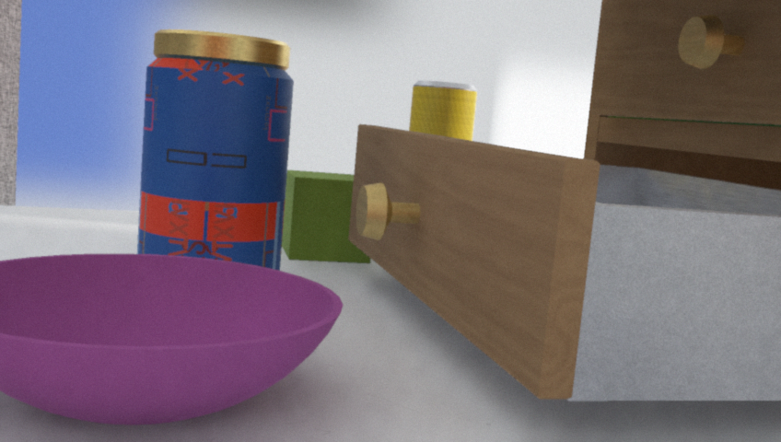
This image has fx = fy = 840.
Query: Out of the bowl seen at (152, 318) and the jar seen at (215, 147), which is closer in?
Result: bowl
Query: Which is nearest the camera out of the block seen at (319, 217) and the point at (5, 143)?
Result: block seen at (319, 217)
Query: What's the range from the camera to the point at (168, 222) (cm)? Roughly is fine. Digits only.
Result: 44
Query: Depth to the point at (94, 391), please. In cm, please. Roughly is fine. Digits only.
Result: 24
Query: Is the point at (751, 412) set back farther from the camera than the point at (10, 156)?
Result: no
